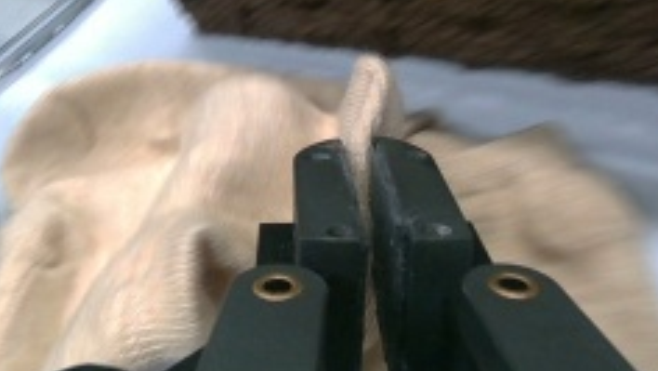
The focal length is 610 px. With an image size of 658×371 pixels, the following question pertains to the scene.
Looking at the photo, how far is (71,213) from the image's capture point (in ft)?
0.49

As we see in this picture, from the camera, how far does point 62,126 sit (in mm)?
169

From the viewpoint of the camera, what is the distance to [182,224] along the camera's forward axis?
0.323ft

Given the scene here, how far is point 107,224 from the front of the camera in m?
0.15

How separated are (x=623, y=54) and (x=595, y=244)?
2.38 inches

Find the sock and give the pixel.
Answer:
(138, 230)

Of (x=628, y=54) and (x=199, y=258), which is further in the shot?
(x=628, y=54)

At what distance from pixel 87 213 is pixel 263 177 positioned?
0.179 feet

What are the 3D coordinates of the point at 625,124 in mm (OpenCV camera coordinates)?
(72, -15, 148)

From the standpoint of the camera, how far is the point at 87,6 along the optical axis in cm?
26.5

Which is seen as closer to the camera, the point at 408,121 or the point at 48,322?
the point at 48,322

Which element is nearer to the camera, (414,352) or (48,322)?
(414,352)

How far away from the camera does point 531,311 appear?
0.222 feet

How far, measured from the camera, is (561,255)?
106 mm

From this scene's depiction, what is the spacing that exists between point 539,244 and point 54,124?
13.2 centimetres

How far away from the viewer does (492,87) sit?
0.17 m

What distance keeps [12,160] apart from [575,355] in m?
0.16

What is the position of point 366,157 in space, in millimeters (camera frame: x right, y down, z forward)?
(7, -5, 111)
